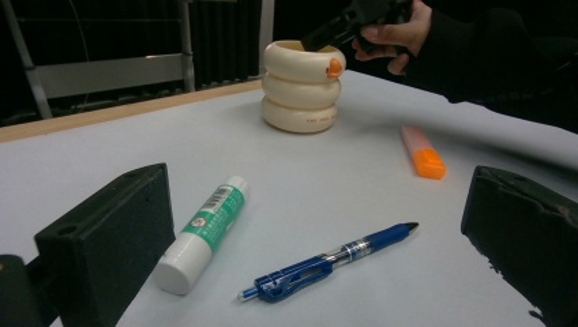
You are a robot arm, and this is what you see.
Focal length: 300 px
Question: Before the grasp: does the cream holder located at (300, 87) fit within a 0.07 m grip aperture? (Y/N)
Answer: N

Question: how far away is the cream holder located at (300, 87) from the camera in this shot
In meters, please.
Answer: 0.345 m

